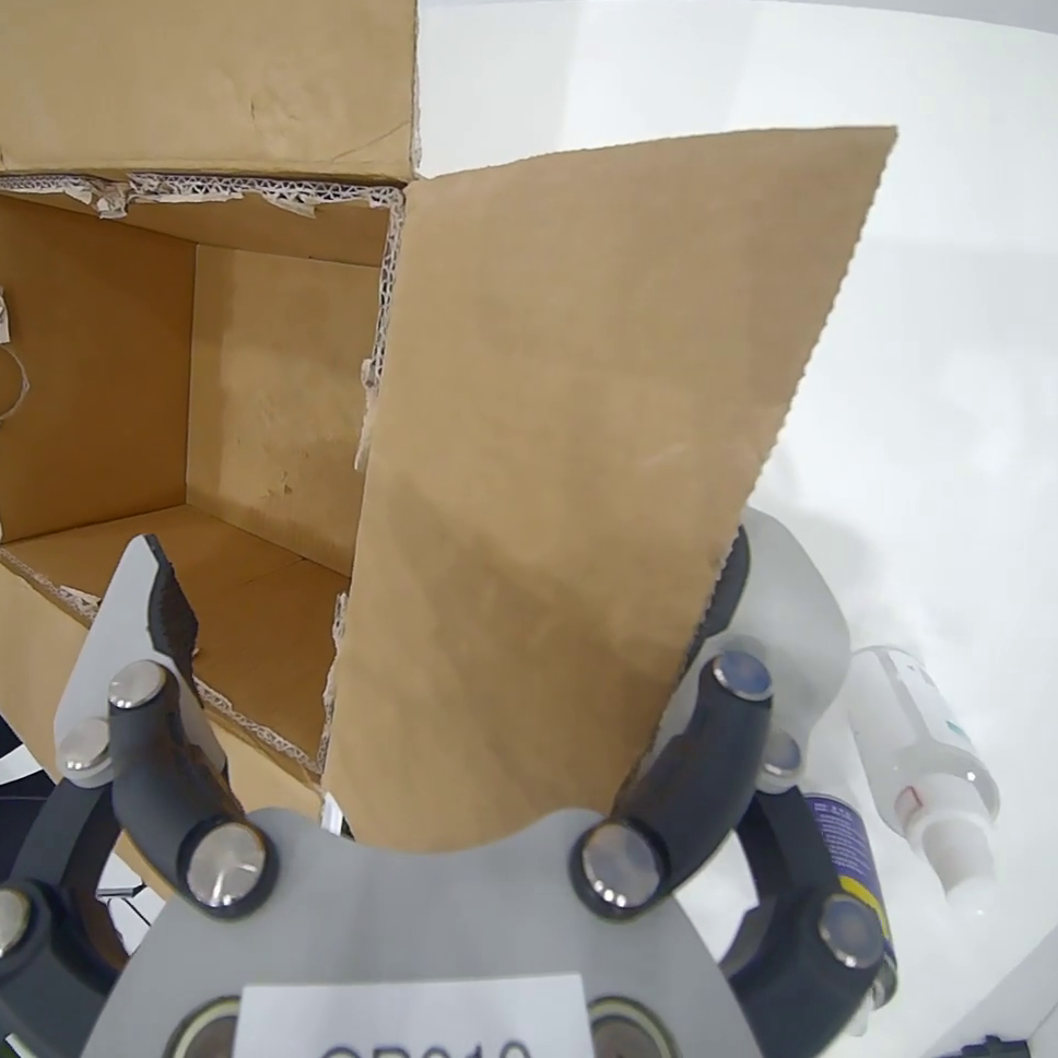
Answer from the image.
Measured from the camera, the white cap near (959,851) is 15.1 centimetres away.
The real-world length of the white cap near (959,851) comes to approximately 2.7 centimetres.
